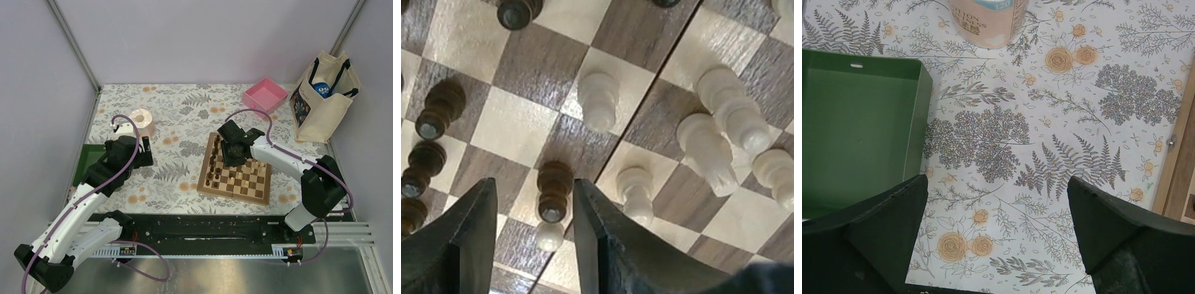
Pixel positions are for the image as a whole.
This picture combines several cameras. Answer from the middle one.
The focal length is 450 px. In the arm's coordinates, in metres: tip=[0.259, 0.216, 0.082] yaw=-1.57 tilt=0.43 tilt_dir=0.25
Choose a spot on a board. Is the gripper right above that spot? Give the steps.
Board: pixel (509, 128)
Going straight down, the gripper lands at: (545, 129)
Offset right in the image ~ -0.015 m
Offset up in the image ~ 0.000 m
Image right, in the arm's axes = (cos(yaw), sin(yaw)) = (cos(-1.57), sin(-1.57)) = (0.001, -1.000)
Image up, in the arm's axes = (-sin(yaw), cos(yaw)) = (1.000, 0.001)
Move = offset right * image right + offset up * image up = -0.015 * (0.001, -1.000) + 0.000 * (1.000, 0.001) = (0.000, 0.015) m
Goal = tip + move = (0.259, 0.216) + (0.000, 0.015) = (0.259, 0.231) m
Distance to move = sqrt(0.000**2 + 0.015**2) = 0.015 m
Lined up (within 0.02 m)? 0.015 < 0.02, so yes
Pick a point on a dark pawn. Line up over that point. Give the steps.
Dark pawn: pixel (554, 183)
Going straight down, the gripper lands at: (545, 129)
Offset right in the image ~ 0.005 m
Offset up in the image ~ -0.021 m
Image right, in the arm's axes = (cos(yaw), sin(yaw)) = (cos(-1.57), sin(-1.57)) = (0.001, -1.000)
Image up, in the arm's axes = (-sin(yaw), cos(yaw)) = (1.000, 0.001)
Move = offset right * image right + offset up * image up = 0.005 * (0.001, -1.000) + (-0.021) * (1.000, 0.001) = (-0.021, -0.005) m
Goal = tip + move = (0.259, 0.216) + (-0.021, -0.005) = (0.238, 0.211) m
Distance to move = sqrt((-0.021)**2 + (-0.005)**2) = 0.022 m
Lined up to begin with (within 0.02 m)? 0.022 >= 0.02, so no
